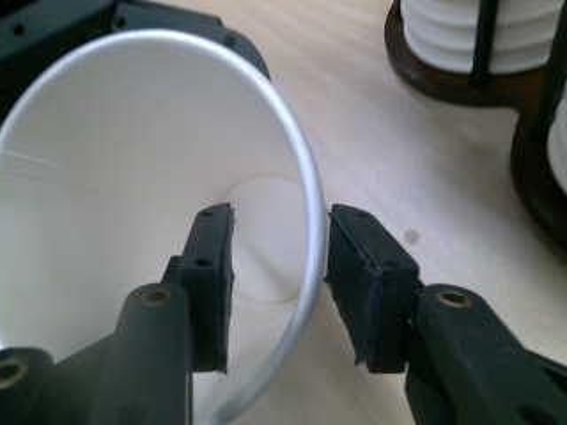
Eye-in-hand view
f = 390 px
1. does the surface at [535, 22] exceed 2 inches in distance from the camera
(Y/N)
Y
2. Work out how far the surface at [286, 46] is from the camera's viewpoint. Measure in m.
I'd say 0.257 metres.
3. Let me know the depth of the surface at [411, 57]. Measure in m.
Roughly 0.205 metres.
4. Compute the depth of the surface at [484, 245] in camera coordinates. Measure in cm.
That's 16.8 centimetres.
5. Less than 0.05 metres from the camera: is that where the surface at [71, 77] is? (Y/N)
N
